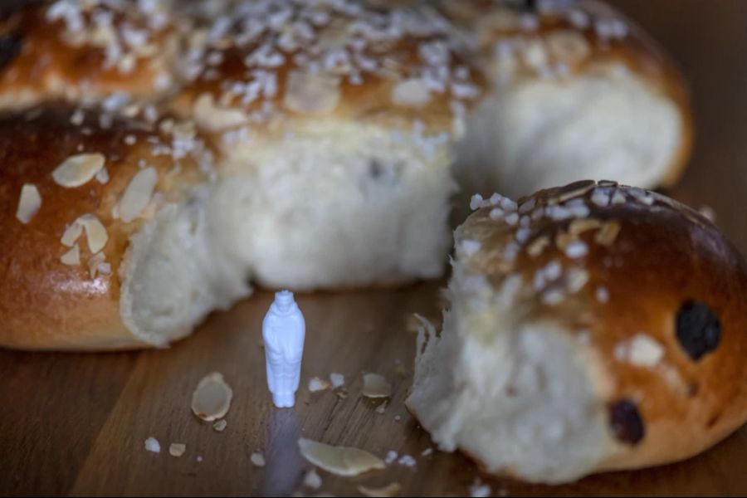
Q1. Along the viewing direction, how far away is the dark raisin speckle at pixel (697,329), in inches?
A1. It's 11.2 inches away.

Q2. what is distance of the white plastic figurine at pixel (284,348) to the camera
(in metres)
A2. About 0.303 metres.

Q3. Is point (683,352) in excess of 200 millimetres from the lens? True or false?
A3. True

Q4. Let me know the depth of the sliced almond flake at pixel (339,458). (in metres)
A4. 0.300 metres.

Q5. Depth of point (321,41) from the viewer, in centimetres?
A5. About 35.6 centimetres from the camera.

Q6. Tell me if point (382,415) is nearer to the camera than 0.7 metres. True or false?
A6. True

